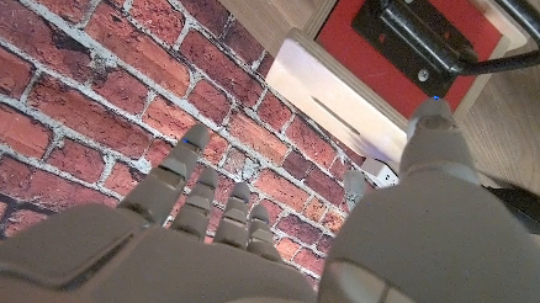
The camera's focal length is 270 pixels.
Out of the spot at (59, 41) and the spot at (412, 78), which is closer in? Answer in a sentence.
I'd say the spot at (412, 78).

How much distance separates the camera from the spot at (6, 68)? Answer in a sentence.
It's 435mm away.

Say the depth of the spot at (523, 213). Tell me briefly.
390mm.

Seen from the camera, which is farther off, the spot at (498, 89) or the spot at (12, 16)? Answer in a sentence.
The spot at (12, 16) is deeper.

Estimate the camera's range to the spot at (490, 43). Tell me briefly.
Close to 211mm.

